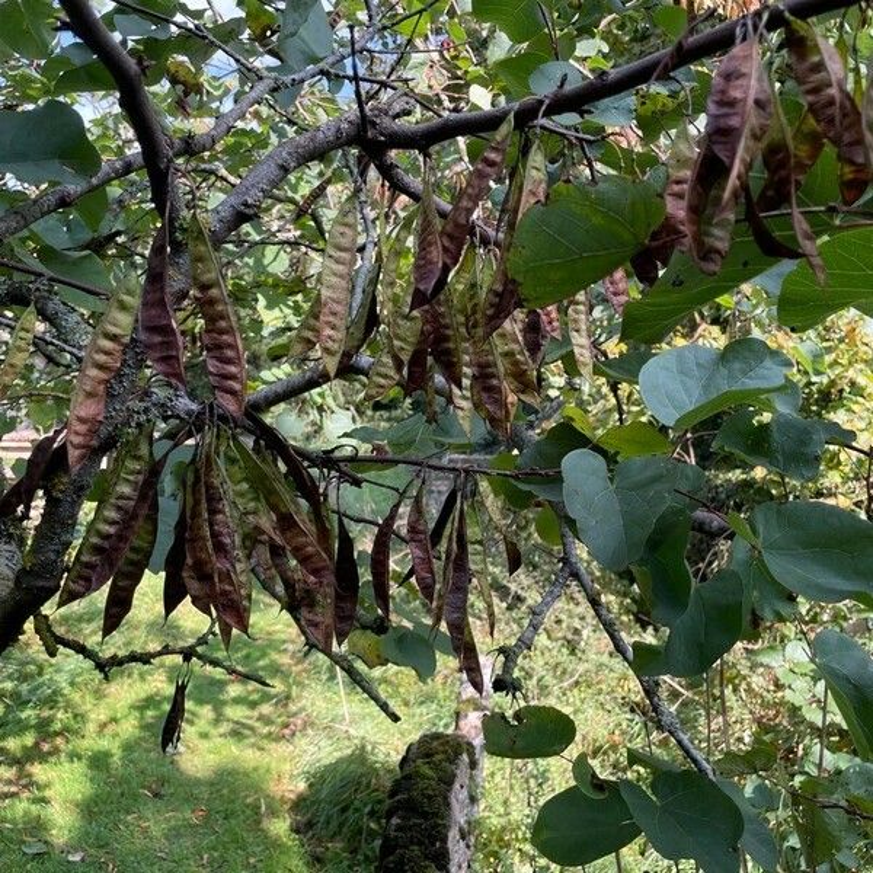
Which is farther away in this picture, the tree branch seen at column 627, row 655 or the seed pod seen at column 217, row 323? tree branch
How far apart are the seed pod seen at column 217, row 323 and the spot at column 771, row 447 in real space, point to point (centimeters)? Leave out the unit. 27
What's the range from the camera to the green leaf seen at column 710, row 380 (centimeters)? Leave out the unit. 58
